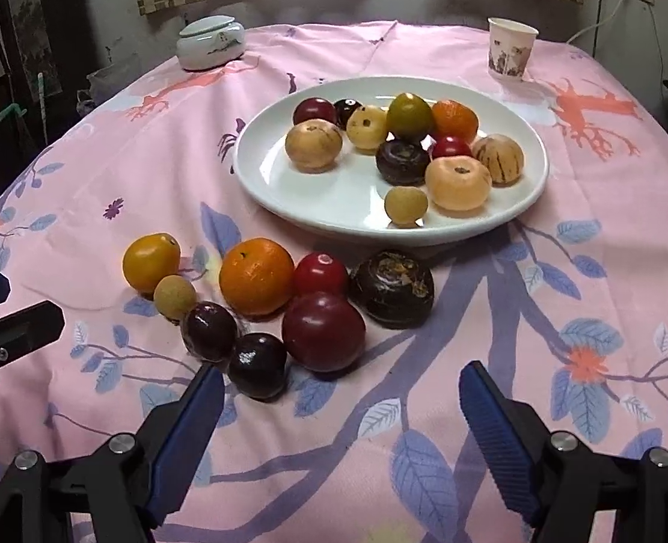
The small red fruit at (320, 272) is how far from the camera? 7.8 inches
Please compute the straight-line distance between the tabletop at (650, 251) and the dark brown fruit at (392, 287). 8.1 inches
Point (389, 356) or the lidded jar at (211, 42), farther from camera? The lidded jar at (211, 42)
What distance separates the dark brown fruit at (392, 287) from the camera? 7.5 inches
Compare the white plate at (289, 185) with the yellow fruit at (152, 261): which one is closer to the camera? The yellow fruit
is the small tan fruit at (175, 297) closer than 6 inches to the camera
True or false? False
